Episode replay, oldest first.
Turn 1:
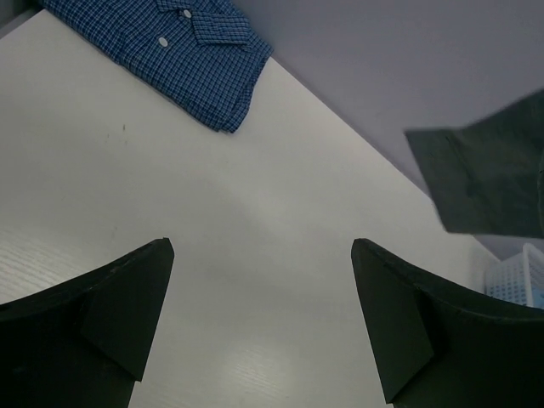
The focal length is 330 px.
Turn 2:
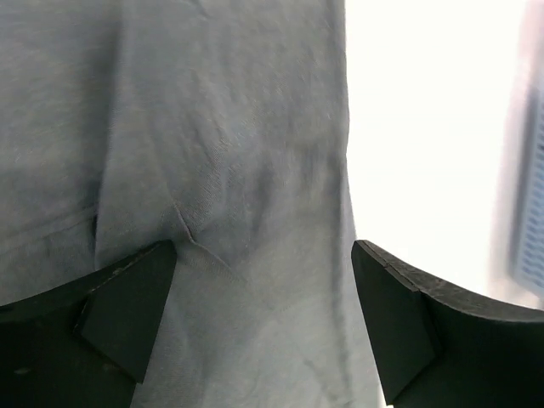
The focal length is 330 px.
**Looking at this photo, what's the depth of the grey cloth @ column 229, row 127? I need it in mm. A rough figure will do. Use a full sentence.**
The camera is separated from the grey cloth @ column 229, row 127 by 151 millimetres.

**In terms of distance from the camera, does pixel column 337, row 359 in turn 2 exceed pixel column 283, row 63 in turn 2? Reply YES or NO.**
YES

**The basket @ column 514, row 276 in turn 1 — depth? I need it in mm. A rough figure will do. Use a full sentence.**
The scene depth at the basket @ column 514, row 276 in turn 1 is 690 millimetres.

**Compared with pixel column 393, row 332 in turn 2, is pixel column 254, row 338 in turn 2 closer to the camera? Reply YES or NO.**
NO

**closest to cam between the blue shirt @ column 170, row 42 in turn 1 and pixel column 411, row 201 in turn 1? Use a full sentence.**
The blue shirt @ column 170, row 42 in turn 1 and pixel column 411, row 201 in turn 1 differ in depth, and the closer of them is the blue shirt @ column 170, row 42 in turn 1.

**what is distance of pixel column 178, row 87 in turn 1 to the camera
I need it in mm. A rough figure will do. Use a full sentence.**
The camera is separated from pixel column 178, row 87 in turn 1 by 438 millimetres.

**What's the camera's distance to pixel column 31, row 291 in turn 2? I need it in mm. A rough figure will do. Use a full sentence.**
Pixel column 31, row 291 in turn 2 is at a depth of 122 millimetres.

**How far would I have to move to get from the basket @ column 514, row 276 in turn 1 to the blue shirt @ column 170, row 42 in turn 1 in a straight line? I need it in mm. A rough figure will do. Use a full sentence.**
From the basket @ column 514, row 276 in turn 1 to the blue shirt @ column 170, row 42 in turn 1 it is 781 millimetres.

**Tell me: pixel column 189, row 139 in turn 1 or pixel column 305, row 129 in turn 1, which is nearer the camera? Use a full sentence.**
Of pixel column 189, row 139 in turn 1 and pixel column 305, row 129 in turn 1, the shallower in depth is pixel column 189, row 139 in turn 1.

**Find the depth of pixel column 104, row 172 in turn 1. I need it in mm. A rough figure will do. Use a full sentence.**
As far as I can tell, pixel column 104, row 172 in turn 1 is 376 millimetres from the camera.

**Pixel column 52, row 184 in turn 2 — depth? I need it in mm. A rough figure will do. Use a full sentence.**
The estimated depth of pixel column 52, row 184 in turn 2 from the camera is 121 millimetres.

